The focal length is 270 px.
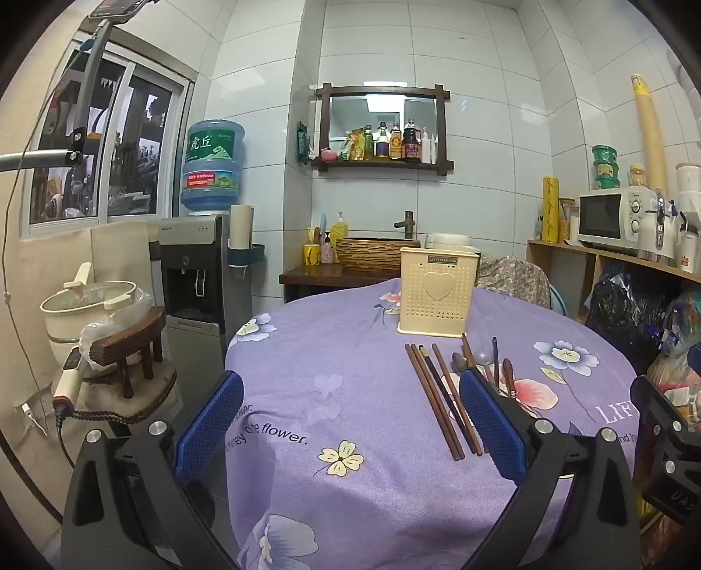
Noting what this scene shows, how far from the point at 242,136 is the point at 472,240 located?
1301 millimetres

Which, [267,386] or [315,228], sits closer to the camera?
[267,386]

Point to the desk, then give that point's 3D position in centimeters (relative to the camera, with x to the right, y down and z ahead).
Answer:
(350, 439), at (0.0, 13.8, 23.1)

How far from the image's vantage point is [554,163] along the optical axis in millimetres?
1164

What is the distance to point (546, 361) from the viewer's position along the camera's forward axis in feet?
1.17

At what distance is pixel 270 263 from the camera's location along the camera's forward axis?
1159 millimetres

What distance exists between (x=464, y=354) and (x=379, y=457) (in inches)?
9.82

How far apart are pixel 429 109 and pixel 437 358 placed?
1.49 meters

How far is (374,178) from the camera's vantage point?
139.2cm

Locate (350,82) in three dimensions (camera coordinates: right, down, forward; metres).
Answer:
(-0.006, -1.280, 1.256)

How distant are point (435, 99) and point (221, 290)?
1499mm

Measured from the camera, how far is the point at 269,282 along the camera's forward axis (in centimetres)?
117.9

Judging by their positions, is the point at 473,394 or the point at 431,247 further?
the point at 431,247

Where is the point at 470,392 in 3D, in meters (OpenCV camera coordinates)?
(0.049, 0.041, 0.098)

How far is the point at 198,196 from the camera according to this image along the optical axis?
0.88 m

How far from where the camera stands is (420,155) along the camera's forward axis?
1237 mm

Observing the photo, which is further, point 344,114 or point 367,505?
point 344,114

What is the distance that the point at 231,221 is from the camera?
911 millimetres
